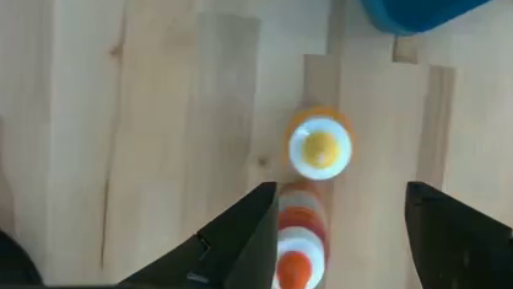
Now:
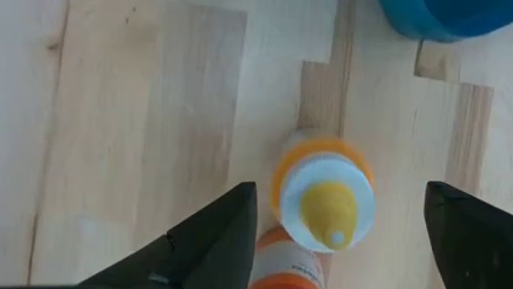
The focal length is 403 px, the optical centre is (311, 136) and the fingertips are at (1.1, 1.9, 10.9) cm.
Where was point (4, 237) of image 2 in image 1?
[84, 195]
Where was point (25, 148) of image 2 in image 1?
[97, 130]
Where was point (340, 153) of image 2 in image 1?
[337, 124]
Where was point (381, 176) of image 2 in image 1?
[369, 141]
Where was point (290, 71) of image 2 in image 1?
[295, 63]
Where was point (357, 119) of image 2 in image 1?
[349, 98]
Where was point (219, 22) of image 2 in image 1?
[238, 28]
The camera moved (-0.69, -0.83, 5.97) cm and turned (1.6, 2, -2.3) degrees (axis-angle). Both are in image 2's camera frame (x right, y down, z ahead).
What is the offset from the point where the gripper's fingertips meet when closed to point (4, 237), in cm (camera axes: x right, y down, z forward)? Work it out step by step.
Match in image 1: (84, 195)
Lens distortion: small
Without the rotation = (84, 195) rotated by (-1.6, -2, 2.3) degrees = (62, 198)
Parallax in x = 62 - 4 = 58 px
Pixels from centre = 62 - 311 = -249 px
Depth = (focal length * move right - pixels from centre * move ahead) / parallax = (403 * (-0.69) - (-249) * 5.97) / 58 = (-278.07 - (-1486.53)) / 58 = 1208.46 / 58 = 20.8 cm
Right of the camera: about -16.1 cm
Down from the camera: about 5.3 cm
Offset = (right, down, depth) - fingertips = (-16.1, 5.3, 20.8) - (1.1, 1.9, 10.9) = (-17.2, 3.4, 9.9) cm
Between the fingers? no
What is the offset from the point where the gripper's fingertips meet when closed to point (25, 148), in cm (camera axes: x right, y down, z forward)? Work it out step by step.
Match in image 1: (97, 130)
Lens distortion: small
Without the rotation = (97, 130) rotated by (-1.6, -2, 2.3) degrees = (79, 132)
Parallax in x = 79 - 25 = 54 px
Pixels from centre = 79 - 311 = -232 px
Depth = (focal length * move right - pixels from centre * move ahead) / parallax = (403 * (-0.69) - (-232) * 5.97) / 54 = (-278.07 - (-1385.04)) / 54 = 1106.97 / 54 = 20.5 cm
Right of the camera: about -14.8 cm
Down from the camera: about 0.6 cm
Offset = (right, down, depth) - fingertips = (-14.8, 0.6, 20.5) - (1.1, 1.9, 10.9) = (-15.9, -1.3, 9.6) cm
Between the fingers? no
